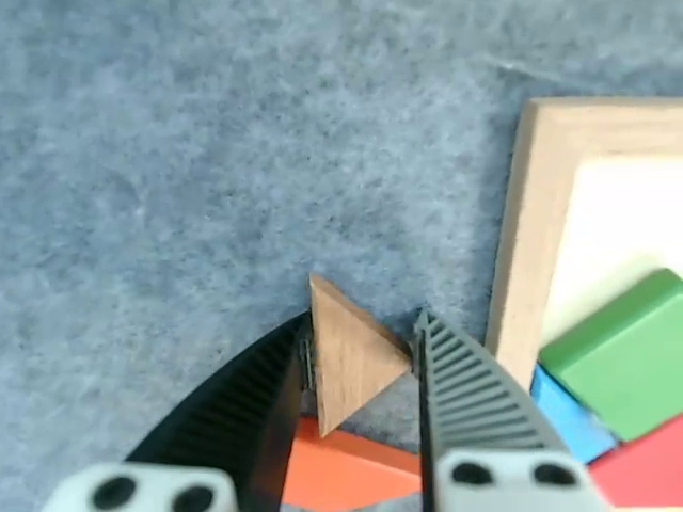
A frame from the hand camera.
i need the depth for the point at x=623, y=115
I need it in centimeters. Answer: 9.5 cm
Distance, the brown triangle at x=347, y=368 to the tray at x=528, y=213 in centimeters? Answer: 5.7 cm
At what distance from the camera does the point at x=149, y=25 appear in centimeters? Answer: 9.5 cm
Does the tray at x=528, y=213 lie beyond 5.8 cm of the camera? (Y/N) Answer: Y
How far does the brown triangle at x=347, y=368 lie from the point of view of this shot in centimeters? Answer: 12.1 cm
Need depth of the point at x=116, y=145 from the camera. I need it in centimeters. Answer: 10.4 cm
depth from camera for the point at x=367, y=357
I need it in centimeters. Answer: 12.1 cm
